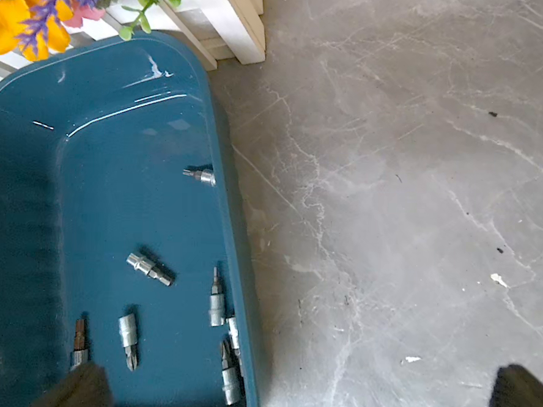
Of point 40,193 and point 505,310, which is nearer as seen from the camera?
point 505,310

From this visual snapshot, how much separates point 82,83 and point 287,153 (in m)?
0.146

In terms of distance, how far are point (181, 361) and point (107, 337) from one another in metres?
0.057

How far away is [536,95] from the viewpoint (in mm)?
249

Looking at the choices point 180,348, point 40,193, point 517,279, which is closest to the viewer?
point 517,279

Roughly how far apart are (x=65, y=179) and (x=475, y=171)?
0.961 feet

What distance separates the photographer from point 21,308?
0.939 ft

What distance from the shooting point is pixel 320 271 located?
274 millimetres

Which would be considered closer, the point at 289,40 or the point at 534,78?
the point at 534,78

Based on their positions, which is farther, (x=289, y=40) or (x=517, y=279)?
(x=289, y=40)

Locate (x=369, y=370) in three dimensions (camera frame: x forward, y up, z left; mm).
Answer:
(262, -93, -61)

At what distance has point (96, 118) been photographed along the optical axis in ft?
1.045

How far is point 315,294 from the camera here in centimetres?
27.3

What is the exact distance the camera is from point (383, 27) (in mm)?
276

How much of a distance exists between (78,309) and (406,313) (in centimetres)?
22.5

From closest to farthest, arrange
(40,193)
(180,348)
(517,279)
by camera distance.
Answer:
(517,279)
(180,348)
(40,193)

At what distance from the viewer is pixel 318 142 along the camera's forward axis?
0.922 feet

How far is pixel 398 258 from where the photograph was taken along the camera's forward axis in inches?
10.32

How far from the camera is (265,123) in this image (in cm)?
29.2

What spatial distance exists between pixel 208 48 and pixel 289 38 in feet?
0.197

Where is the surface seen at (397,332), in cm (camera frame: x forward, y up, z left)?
(25.9, -7.2, -7.8)

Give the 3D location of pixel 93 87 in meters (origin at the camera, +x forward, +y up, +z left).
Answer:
(0.287, 0.077, 0.123)

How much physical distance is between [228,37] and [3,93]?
0.148m
